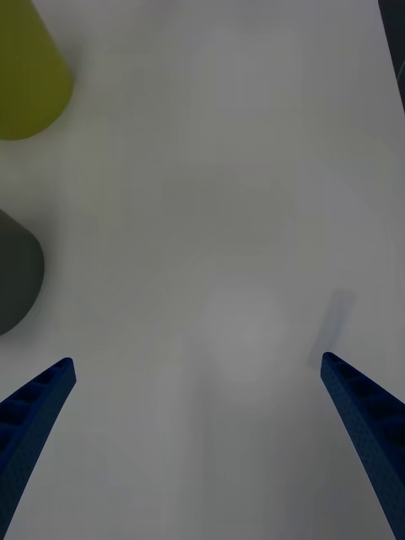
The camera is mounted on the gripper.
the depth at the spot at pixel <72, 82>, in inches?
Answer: approx. 19.8 in
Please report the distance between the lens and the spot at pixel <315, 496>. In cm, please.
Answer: approx. 28.4 cm
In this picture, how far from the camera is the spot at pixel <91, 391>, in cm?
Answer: approx. 35.9 cm
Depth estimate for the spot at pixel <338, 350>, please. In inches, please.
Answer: approx. 12.6 in
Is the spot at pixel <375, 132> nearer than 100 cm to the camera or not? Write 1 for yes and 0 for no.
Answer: 1
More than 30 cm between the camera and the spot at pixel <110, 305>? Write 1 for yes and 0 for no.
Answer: 1
